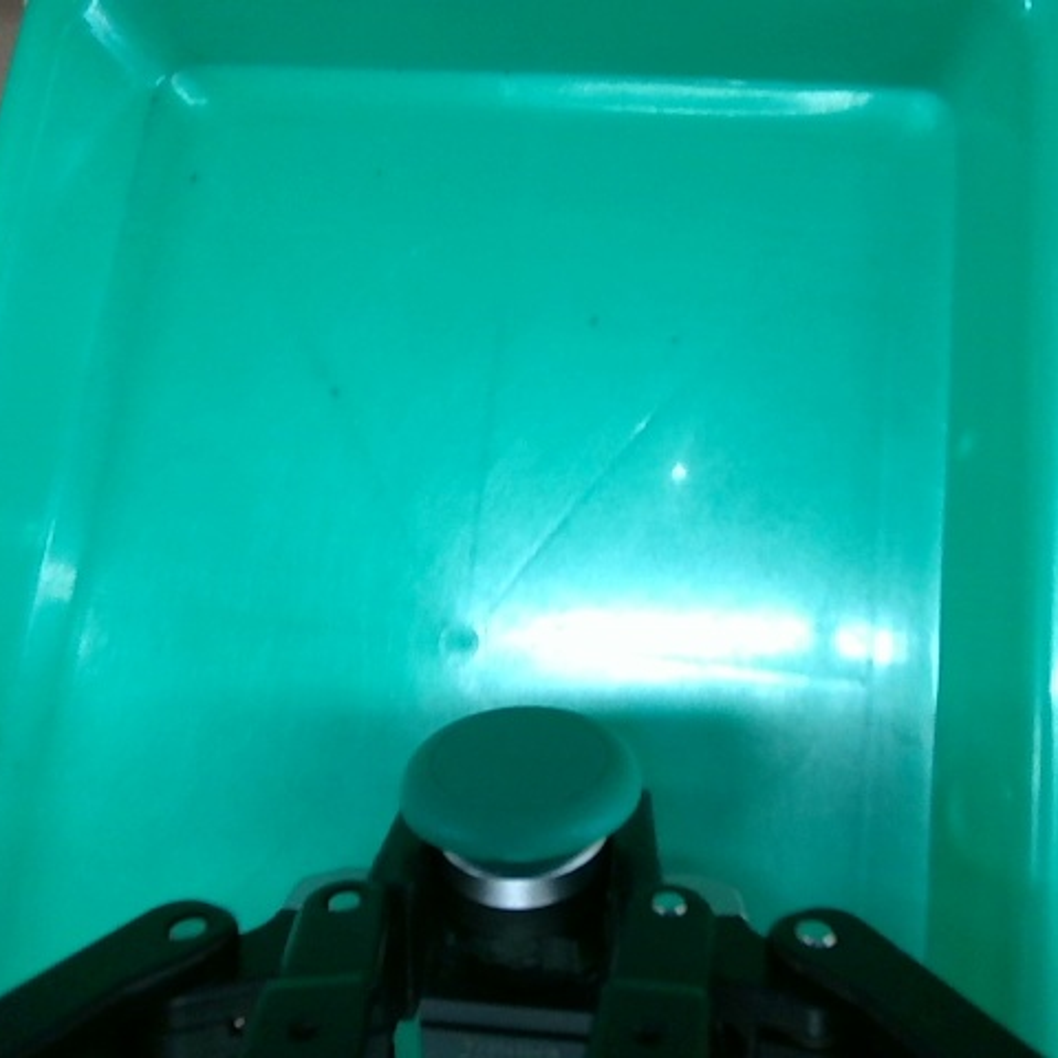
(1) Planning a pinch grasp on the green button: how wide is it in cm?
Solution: 3.8
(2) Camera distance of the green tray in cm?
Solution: 21.1
